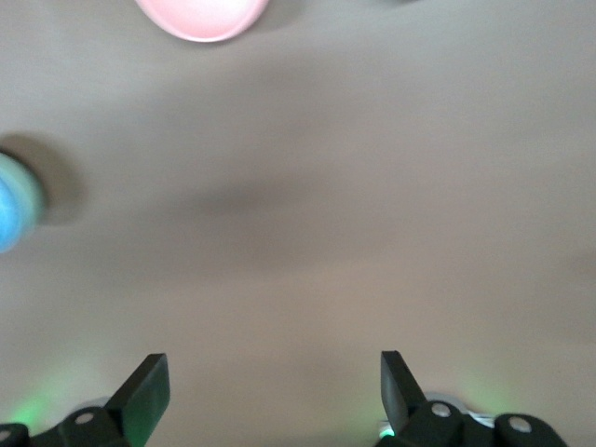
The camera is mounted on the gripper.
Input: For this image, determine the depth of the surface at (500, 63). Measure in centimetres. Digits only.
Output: 37.8
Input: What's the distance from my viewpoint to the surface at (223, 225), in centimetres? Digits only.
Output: 51.0
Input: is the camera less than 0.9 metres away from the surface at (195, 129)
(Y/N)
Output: Y.
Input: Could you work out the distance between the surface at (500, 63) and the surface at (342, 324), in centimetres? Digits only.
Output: 41.2
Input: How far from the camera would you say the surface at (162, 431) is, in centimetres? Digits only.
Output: 77.2
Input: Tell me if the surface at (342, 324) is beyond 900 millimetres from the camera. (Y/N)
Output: N.
